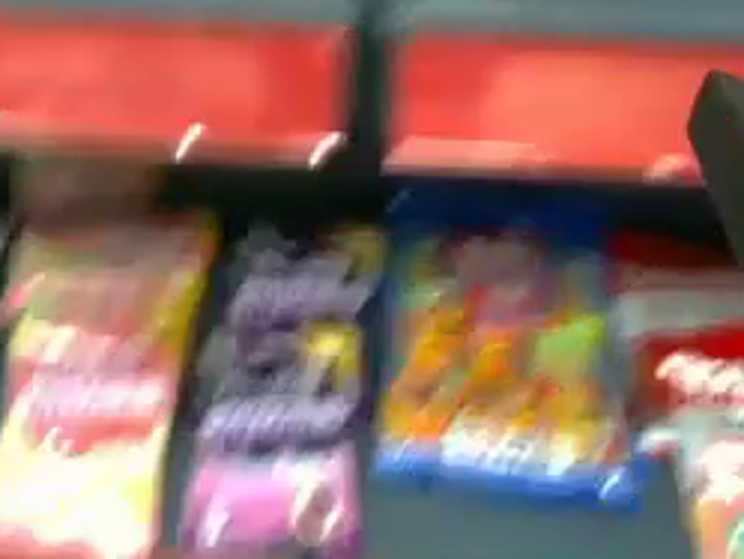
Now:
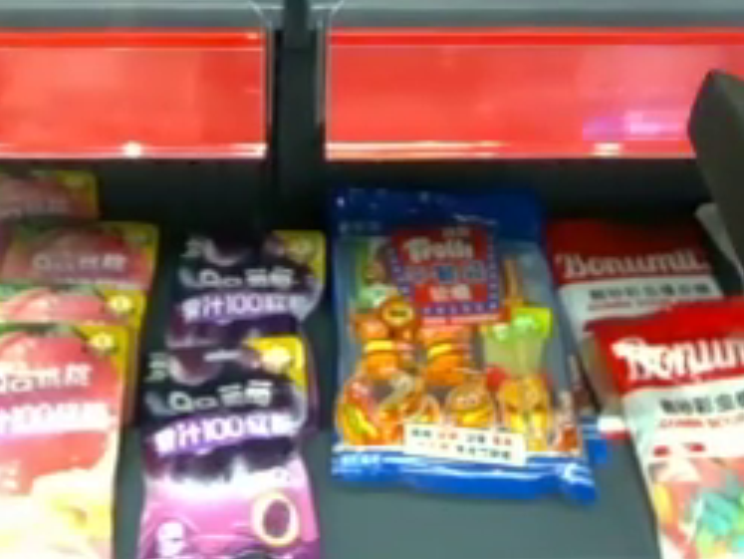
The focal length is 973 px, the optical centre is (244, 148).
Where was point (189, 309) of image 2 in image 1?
[246, 295]
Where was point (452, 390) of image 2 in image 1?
[500, 391]
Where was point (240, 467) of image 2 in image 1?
[286, 453]
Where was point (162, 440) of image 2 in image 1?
[212, 421]
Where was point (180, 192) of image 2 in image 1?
[240, 181]
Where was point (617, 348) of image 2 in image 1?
[667, 360]
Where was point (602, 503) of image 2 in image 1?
[643, 516]
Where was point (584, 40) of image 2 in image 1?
[652, 57]
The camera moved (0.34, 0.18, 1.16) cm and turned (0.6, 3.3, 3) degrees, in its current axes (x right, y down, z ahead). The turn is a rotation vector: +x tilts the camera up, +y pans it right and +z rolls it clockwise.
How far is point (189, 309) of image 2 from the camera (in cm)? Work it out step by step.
Same point in image 1: (246, 295)
Lens distortion: small
With the camera's turn undone = (246, 295) rotated by (-0.6, -3.3, -3) degrees = (198, 307)
Disparity in x = 198 - 189 = 9 px, too small to triangulate
Estimated depth ~ 69.8 cm
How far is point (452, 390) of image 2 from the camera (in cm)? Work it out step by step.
Same point in image 1: (500, 391)
Lens distortion: small
With the camera's turn undone = (500, 391) rotated by (-0.6, -3.3, -3) degrees = (454, 386)
Disparity in y = 386 - 390 = -4 px, too small to triangulate
Estimated depth ~ 63.2 cm
